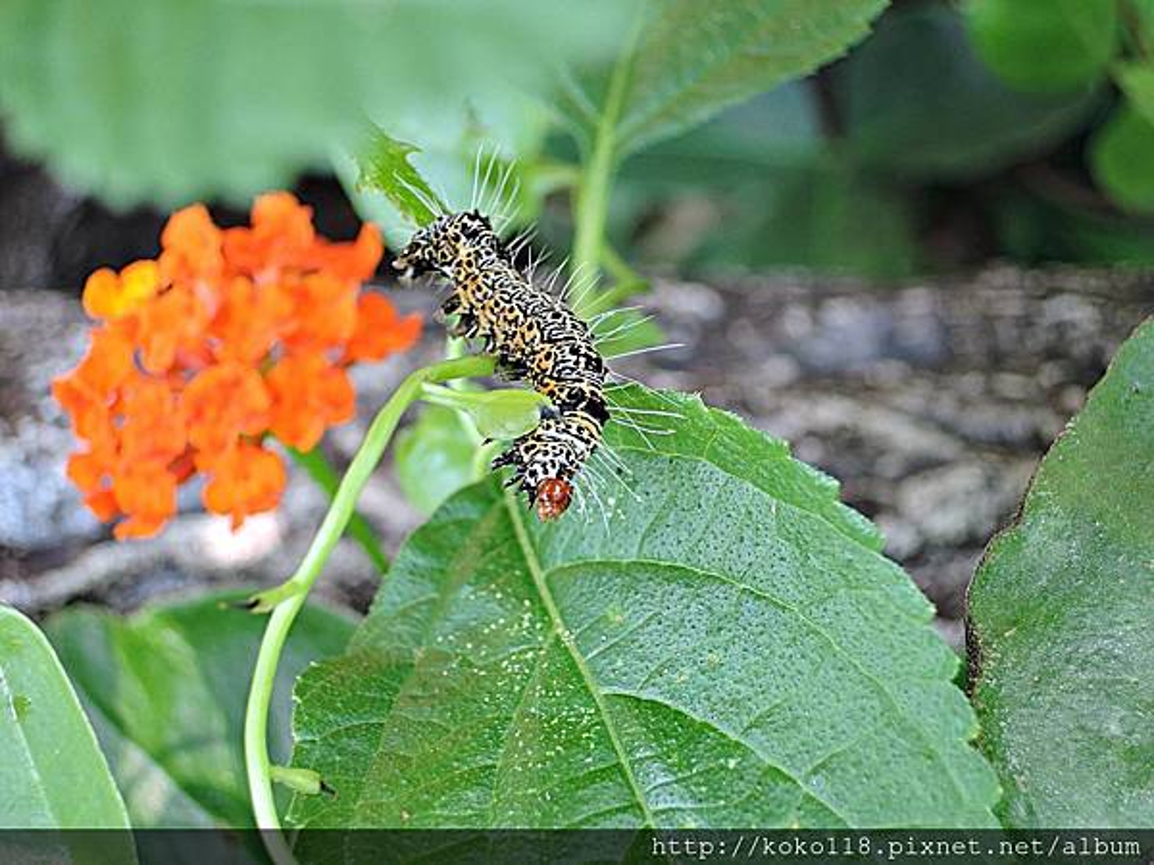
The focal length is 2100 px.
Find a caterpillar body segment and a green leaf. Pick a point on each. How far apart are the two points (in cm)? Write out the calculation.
Caterpillar body segment: pixel (522, 352), depth ≈ 16.8 cm
Green leaf: pixel (649, 660), depth ≈ 16.2 cm
Offset in the image plane ≈ 2.6 cm
Depth offset = 16.8 − 16.2 = 0.6 cm
Straight-line distance = √(offset in the image plane² + depth offset²) = √(2.6² + 0.6²) = 2.7 cm
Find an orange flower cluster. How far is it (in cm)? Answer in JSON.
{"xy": [222, 362], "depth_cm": 18.1}
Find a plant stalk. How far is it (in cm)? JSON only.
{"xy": [310, 575], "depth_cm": 16.6}
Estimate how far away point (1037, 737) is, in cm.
15.8
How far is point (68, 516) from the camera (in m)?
0.222
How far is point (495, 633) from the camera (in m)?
0.171
